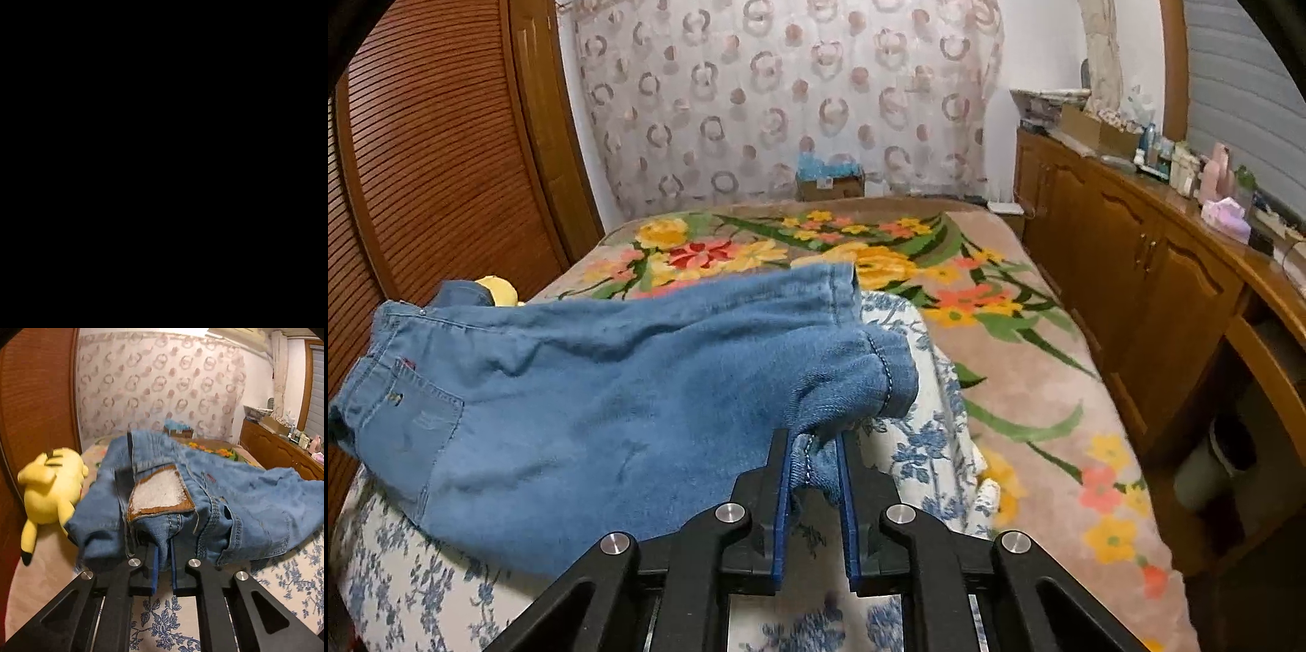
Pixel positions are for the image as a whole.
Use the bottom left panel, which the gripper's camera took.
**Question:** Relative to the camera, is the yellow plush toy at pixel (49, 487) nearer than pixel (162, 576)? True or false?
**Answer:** false

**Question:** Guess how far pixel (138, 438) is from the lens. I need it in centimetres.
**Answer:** Close to 19.7 centimetres.

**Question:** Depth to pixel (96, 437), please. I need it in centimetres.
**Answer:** Maybe 181.6 centimetres.

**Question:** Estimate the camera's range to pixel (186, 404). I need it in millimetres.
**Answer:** The camera is 1689 millimetres from pixel (186, 404).

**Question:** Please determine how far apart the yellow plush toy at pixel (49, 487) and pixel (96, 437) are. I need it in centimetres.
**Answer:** Roughly 168.6 centimetres.

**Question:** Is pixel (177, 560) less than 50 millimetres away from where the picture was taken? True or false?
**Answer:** false

